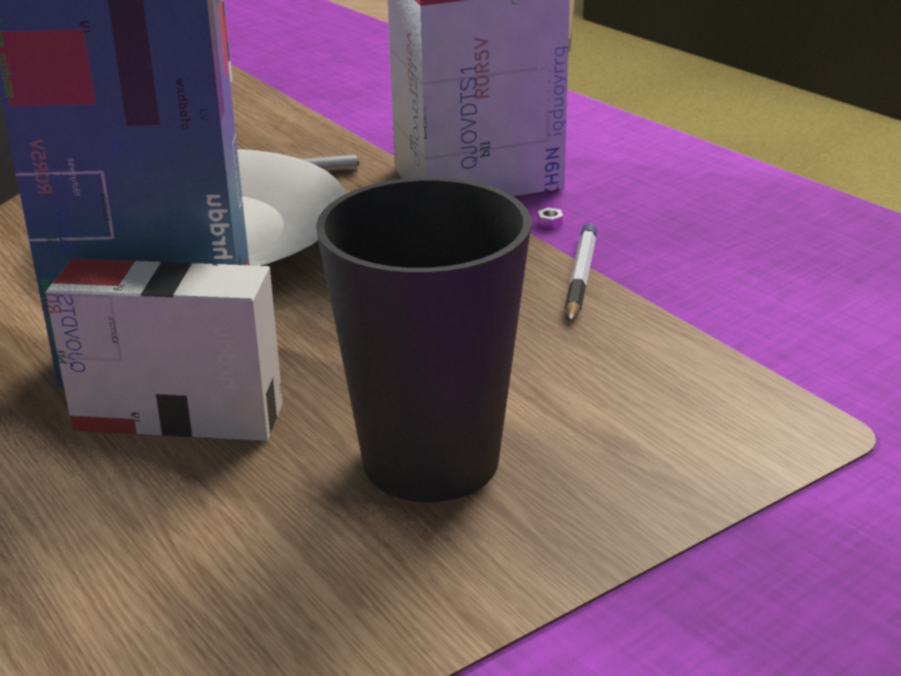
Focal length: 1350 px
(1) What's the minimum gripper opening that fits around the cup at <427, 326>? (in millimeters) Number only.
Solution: 69
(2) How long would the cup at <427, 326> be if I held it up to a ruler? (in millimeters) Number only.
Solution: 129
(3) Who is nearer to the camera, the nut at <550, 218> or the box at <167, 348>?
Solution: box
